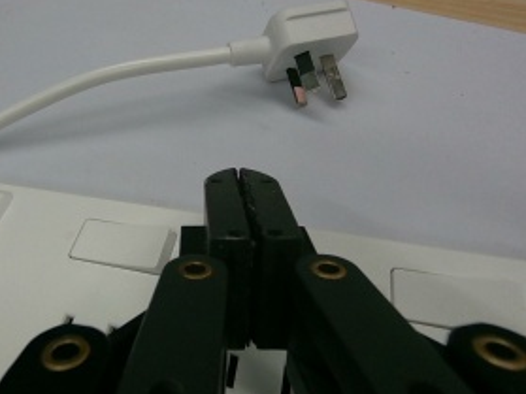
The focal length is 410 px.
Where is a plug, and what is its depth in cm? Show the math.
Location: (310, 31)
Opposite edges: (289, 10), (303, 105)
Span in the image = √((303 - 289)² + (105 - 10)²) = 96 px
Physical span ≈ 4.0 cm
Distance = focal length · physical span / span in the image = 410 · 4.0 / 96 = 17.1 cm
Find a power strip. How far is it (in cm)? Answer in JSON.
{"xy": [10, 259], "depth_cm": 11.9}
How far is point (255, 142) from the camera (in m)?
0.171
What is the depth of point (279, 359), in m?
0.084
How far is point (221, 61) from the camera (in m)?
0.173
